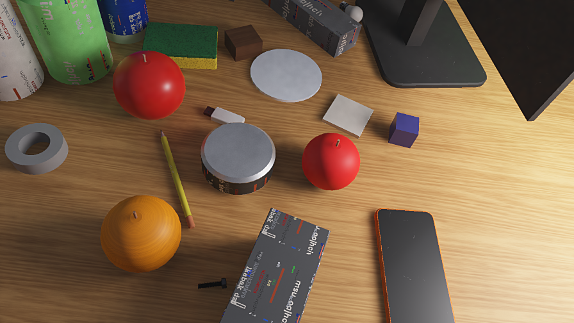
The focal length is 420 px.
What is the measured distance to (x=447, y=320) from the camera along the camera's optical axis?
42.0 cm

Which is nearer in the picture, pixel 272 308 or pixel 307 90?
pixel 272 308

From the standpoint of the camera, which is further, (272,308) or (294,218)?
(294,218)

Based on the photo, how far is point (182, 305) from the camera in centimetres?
40.4

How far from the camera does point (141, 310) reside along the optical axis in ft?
1.303

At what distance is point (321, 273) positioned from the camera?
1.444 ft

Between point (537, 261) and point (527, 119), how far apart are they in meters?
0.166

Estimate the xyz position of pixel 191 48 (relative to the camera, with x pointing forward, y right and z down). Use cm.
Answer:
(56.8, -13.0, -15.4)

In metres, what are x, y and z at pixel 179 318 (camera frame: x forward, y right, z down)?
(0.397, -0.102, 0.149)

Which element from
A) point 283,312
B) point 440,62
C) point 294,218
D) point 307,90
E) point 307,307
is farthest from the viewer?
point 440,62

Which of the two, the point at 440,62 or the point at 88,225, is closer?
the point at 88,225

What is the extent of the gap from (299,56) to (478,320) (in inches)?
16.20

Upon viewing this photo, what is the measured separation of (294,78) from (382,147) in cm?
15.9

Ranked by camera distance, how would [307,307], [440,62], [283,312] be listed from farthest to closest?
[440,62], [307,307], [283,312]

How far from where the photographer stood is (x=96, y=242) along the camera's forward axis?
428 mm

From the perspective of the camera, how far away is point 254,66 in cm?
59.7

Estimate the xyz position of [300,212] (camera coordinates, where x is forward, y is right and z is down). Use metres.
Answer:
(0.478, 0.015, 0.058)

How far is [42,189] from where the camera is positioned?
0.454 meters

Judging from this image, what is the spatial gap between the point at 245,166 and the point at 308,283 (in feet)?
0.516

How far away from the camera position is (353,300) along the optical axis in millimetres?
428

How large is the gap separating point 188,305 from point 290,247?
12.1cm

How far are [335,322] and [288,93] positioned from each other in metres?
0.304

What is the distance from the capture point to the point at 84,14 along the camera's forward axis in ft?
1.541
